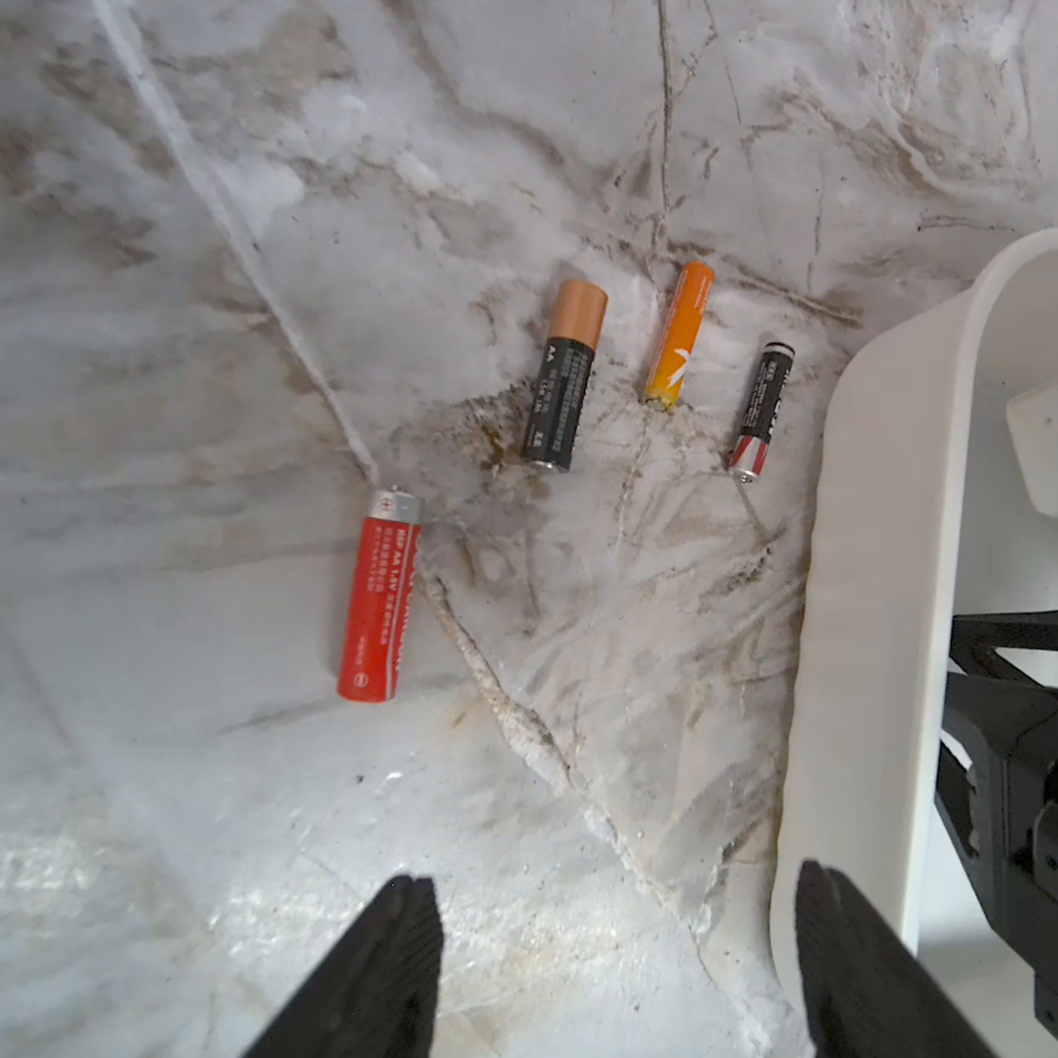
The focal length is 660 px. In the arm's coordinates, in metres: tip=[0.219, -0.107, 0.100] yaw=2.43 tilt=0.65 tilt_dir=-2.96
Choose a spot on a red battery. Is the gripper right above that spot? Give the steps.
Red battery: pixel (392, 529)
Spot straight below the gripper: (474, 739)
Offset right in the picture ≈ -0.022 m
Offset up in the picture ≈ 0.053 m
Picture right, in the arm's axes = (cos(yaw), sin(yaw)) = (cos(2.43), sin(2.43)) = (-0.757, 0.653)
Picture up, in the arm's axes = (-sin(yaw), cos(yaw)) = (-0.653, -0.757)
Move = offset right × picture right + offset up × picture up = -0.022 × (-0.757, 0.653) + 0.053 × (-0.653, -0.757) = (-0.018, -0.054) m
Goal = tip + move = (0.219, -0.107) + (-0.018, -0.054) = (0.201, -0.161) m
Length of the move = √((-0.018)² + (-0.054)²) = 0.057 m
Lined up (within 0.02 m)? 0.057 ≥ 0.02, so no
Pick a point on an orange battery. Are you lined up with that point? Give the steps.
Orange battery: pixel (693, 284)
Spot straight below the gripper: (474, 739)
Offset right in the picture ≈ 0.062 m
Offset up in the picture ≈ 0.121 m
Picture right, in the arm's axes = (cos(yaw), sin(yaw)) = (cos(2.43), sin(2.43)) = (-0.757, 0.653)
Picture up, in the arm's axes = (-sin(yaw), cos(yaw)) = (-0.653, -0.757)
Move = offset right × picture right + offset up × picture up = 0.062 × (-0.757, 0.653) + 0.121 × (-0.653, -0.757) = (-0.126, -0.051) m
Goal = tip + move = (0.219, -0.107) + (-0.126, -0.051) = (0.093, -0.158) m
Length of the move = √((-0.126)² + (-0.051)²) = 0.136 m
Lined up (within 0.02 m)? 0.136 ≥ 0.02, so no
